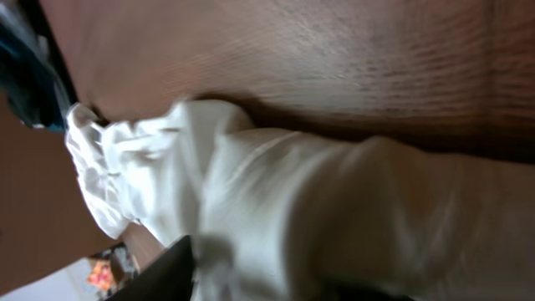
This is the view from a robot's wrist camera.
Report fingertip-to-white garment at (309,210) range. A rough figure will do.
0.03 m.
